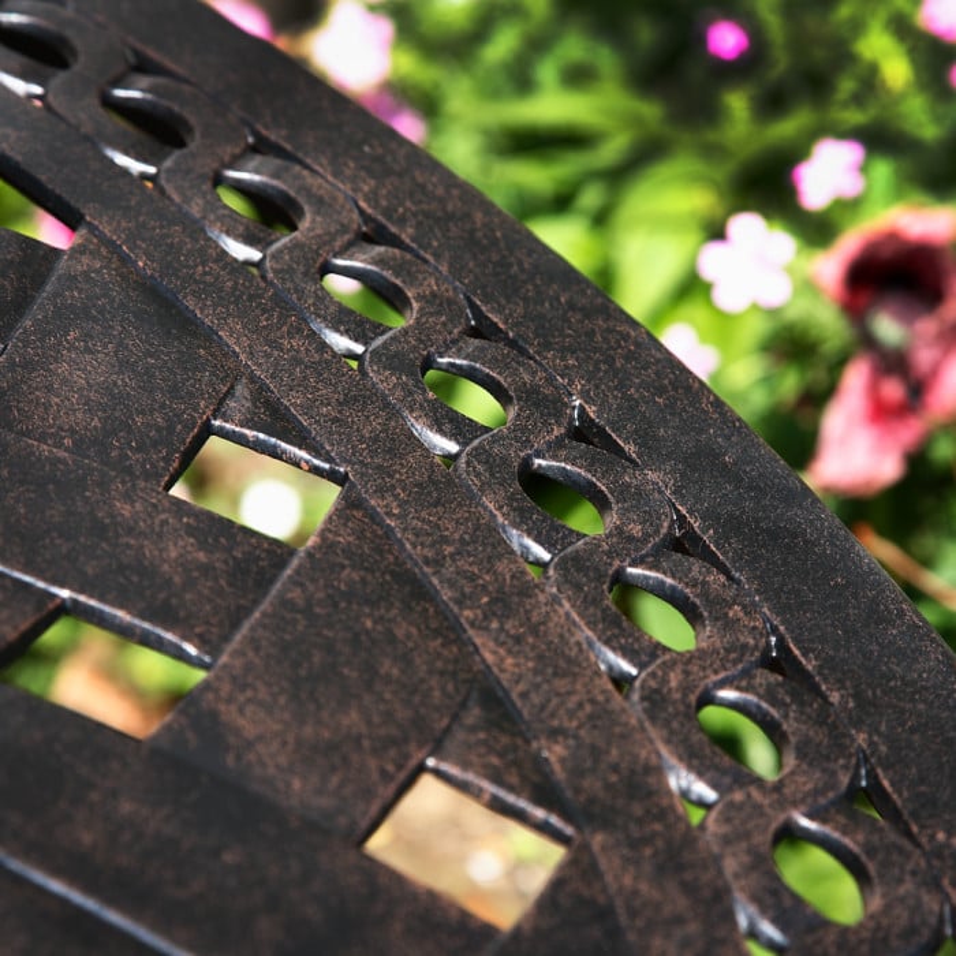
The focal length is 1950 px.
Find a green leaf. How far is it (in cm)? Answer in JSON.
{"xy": [658, 234], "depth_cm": 67.4}
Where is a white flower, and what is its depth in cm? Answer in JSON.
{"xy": [747, 265], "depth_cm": 55.7}
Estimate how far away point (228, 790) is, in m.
0.334
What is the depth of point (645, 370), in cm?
38.9
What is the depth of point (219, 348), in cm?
38.0
